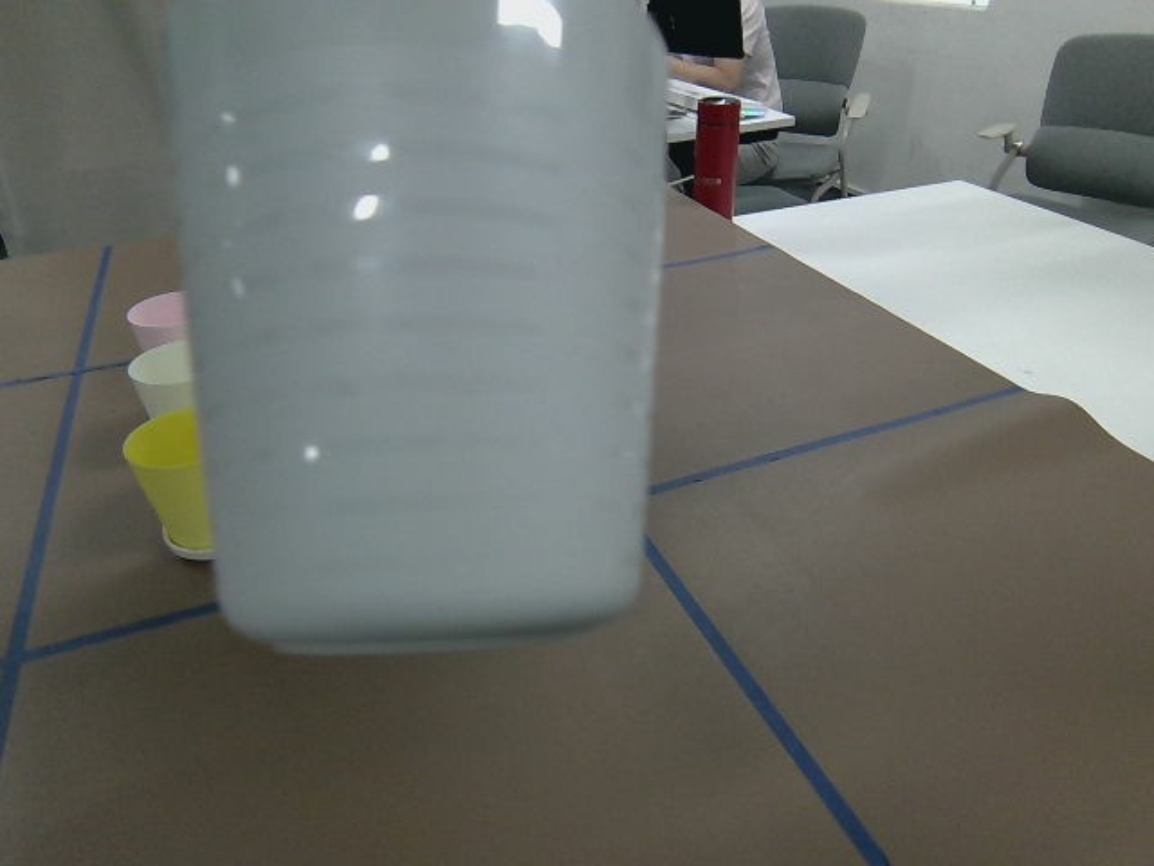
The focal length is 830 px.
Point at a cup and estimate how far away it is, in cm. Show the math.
Position in the image: (163, 450)
Endpoints: (157, 417), (175, 553)
Size in the image = √((175 − 157)² + (553 − 417)²) = 137 px
Actual size ≈ 9.5 cm
Distance = focal length × actual size ÷ size in the image = 830 × 9.5 ÷ 137 = 57.6 cm
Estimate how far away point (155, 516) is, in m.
0.625
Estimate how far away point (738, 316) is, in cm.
89.1
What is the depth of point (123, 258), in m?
1.098
